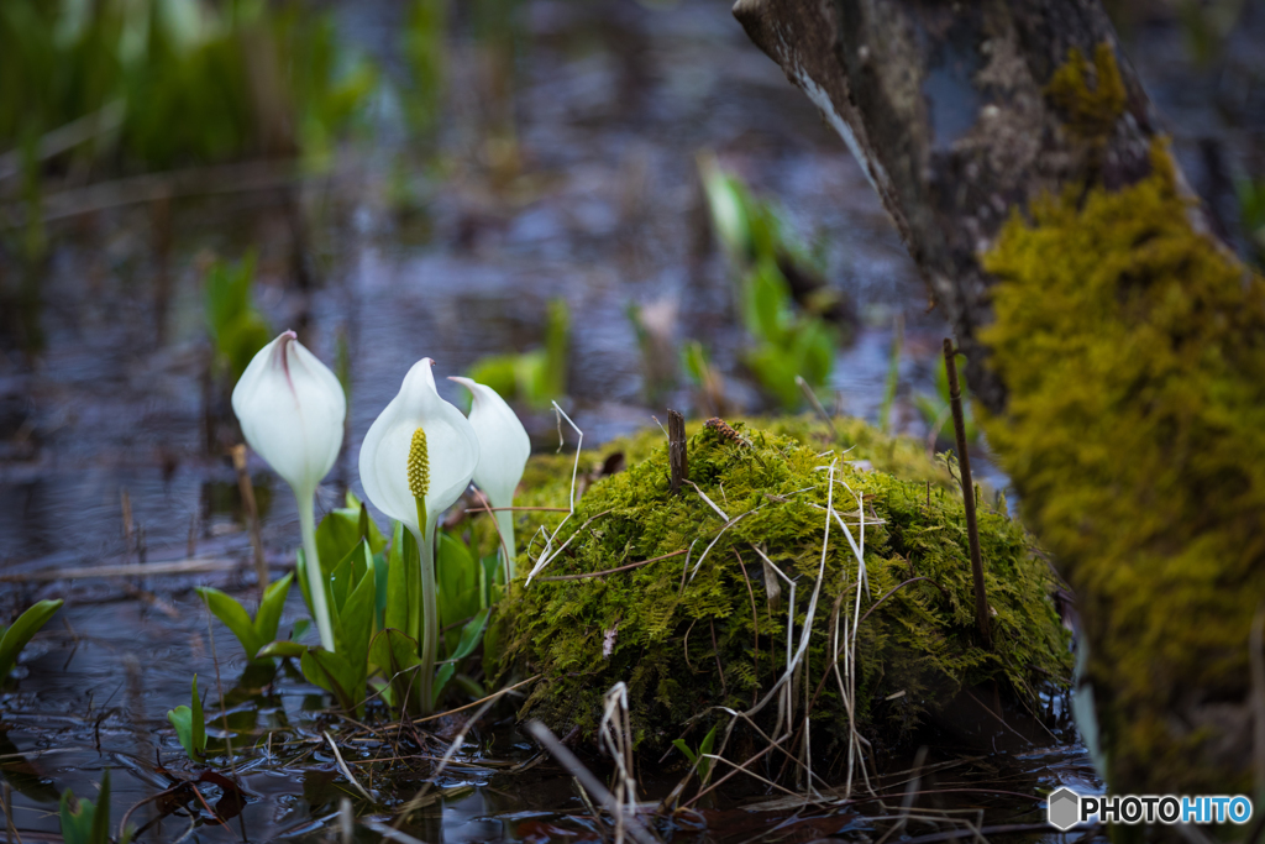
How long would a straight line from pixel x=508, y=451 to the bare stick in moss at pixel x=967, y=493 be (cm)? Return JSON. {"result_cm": 32.1}
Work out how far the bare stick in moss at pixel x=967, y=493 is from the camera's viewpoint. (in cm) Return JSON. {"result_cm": 84.1}
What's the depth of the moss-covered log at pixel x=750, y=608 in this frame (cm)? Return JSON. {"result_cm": 91.9}
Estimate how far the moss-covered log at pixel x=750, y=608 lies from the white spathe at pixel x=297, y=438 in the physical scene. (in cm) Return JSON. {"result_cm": 34.2}
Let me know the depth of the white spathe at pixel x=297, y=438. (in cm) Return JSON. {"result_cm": 95.7}
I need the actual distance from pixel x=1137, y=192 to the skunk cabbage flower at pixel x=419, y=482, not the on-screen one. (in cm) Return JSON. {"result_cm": 46.9}
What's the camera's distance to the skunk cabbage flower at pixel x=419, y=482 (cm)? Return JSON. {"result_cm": 87.5}
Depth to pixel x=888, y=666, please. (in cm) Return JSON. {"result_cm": 91.7}
